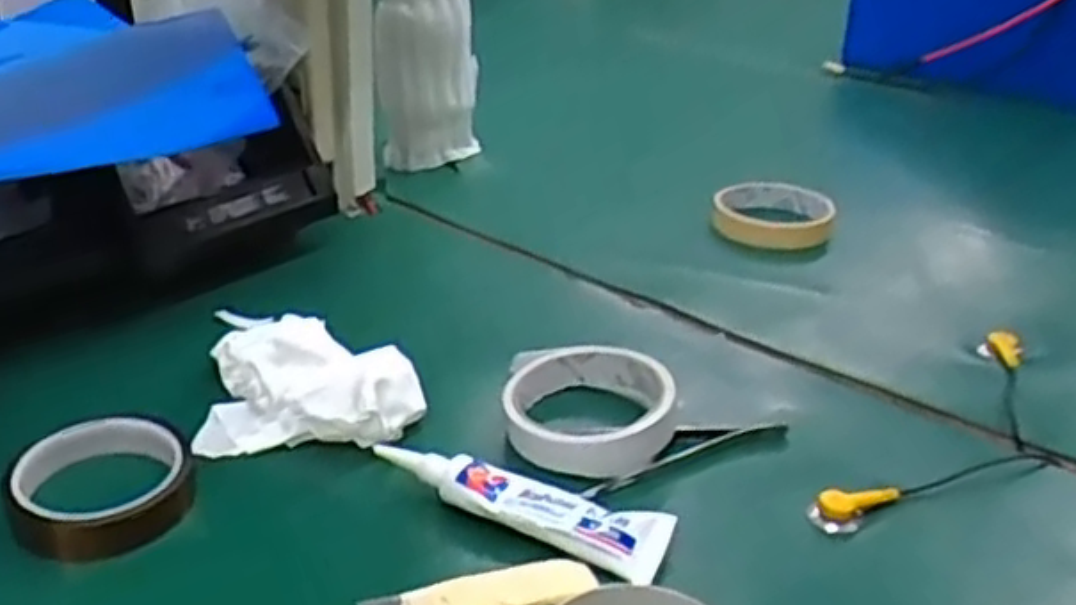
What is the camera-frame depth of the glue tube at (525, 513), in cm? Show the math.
Edge pixels: (374, 453), (672, 539)
True span across the view ≈ 14.9 cm
Apparent span = √((672 − 374)² + (539 − 453)²) = 310 px
Focal length ≈ 1080 px
Distance from the camera = focal length × true span / apparent span = 1080 × 14.9 / 310 = 51.9 cm
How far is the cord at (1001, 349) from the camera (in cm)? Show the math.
Edge pixels: (806, 514), (1023, 439)
True span across the view ≈ 11.8 cm
Apparent span = √((1023 − 806)² + (514 − 439)²) = 230 px
Distance from the camera = focal length × true span / apparent span = 1080 × 11.8 / 230 = 55.4 cm
